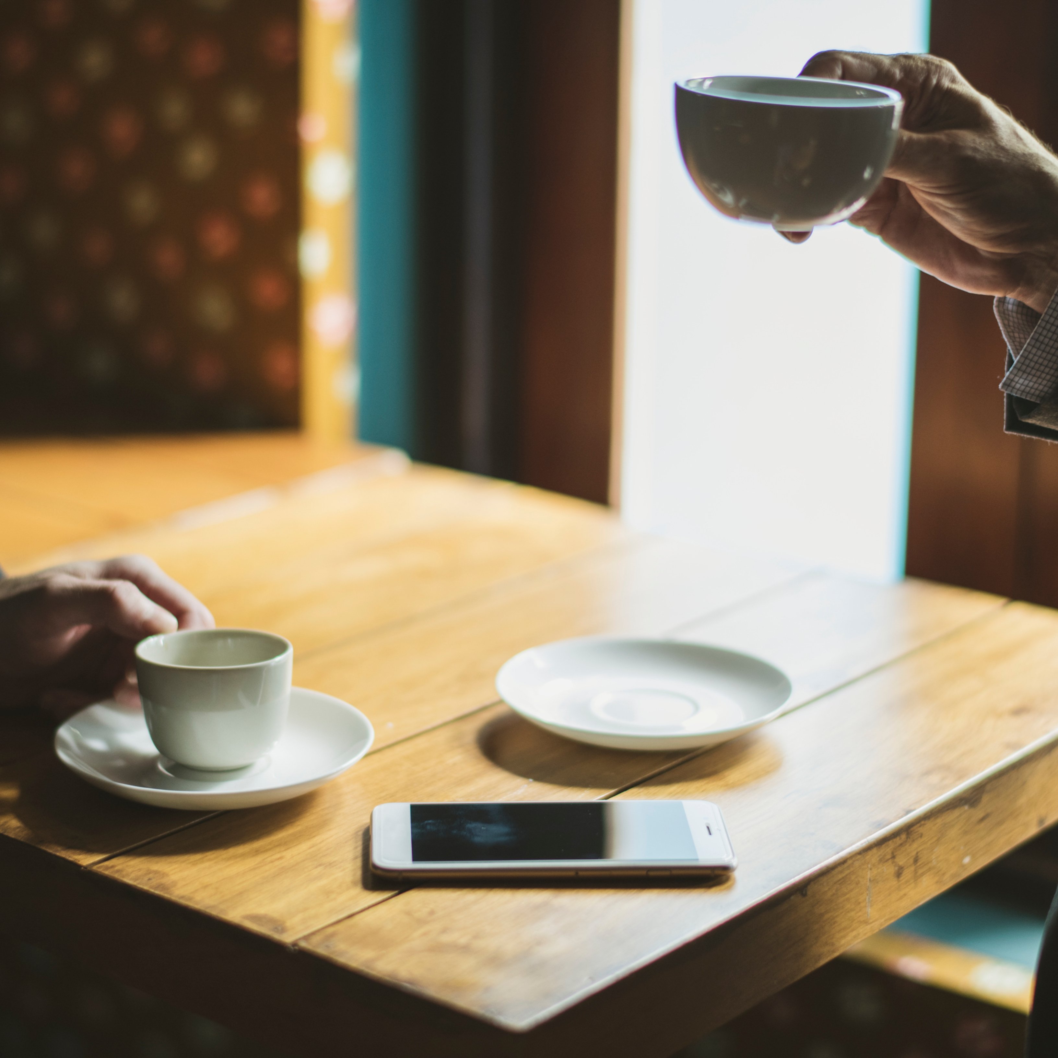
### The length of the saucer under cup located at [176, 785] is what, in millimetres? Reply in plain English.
The maximum extent of the saucer under cup located at [176, 785] is roughly 132mm.

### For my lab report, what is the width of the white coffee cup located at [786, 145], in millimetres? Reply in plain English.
The width of the white coffee cup located at [786, 145] is 86mm.

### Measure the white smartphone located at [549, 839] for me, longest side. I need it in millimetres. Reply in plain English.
Measured along its longest side, the white smartphone located at [549, 839] is about 141mm.

